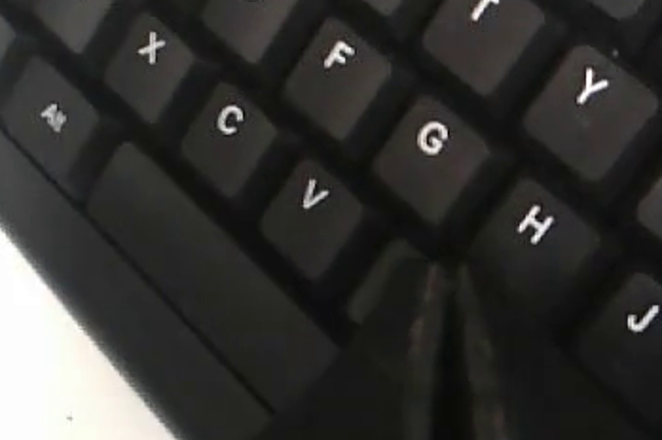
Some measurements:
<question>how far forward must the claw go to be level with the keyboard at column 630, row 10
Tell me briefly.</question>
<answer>Approx. 1.8 cm.</answer>
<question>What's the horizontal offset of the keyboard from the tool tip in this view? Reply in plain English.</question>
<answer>2.4 cm to the right to line up with the keyboard.</answer>
